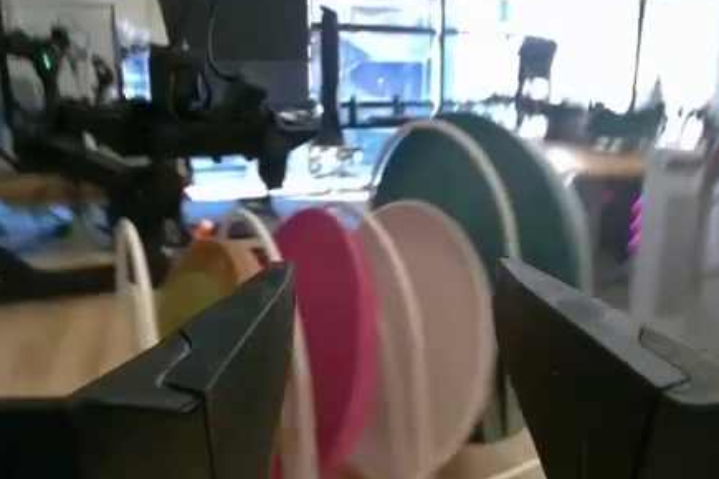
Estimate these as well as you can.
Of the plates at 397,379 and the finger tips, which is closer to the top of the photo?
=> The finger tips are closer to the top edge than the plates at 397,379.
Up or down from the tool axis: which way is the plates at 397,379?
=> To aim directly at the plates at 397,379, the end effector must shift, in its own frame, down.
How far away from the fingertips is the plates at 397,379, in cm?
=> The distance separating the plates at 397,379 from the fingertips is 23.8 cm.
